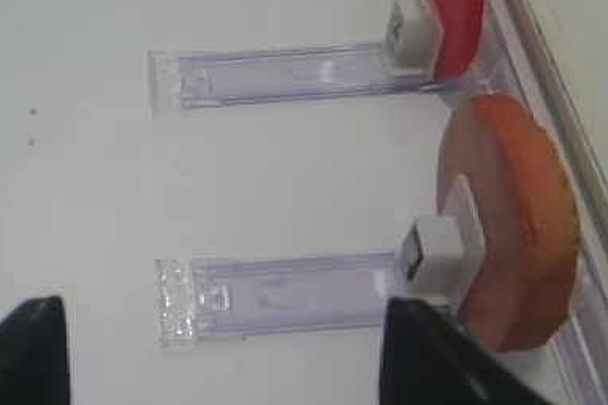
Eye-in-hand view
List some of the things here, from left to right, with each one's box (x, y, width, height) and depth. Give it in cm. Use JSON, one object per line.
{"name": "clear plastic rail", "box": [149, 43, 310, 71], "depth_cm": 41.3}
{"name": "brown round disc", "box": [437, 95, 144, 256], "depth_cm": 25.2}

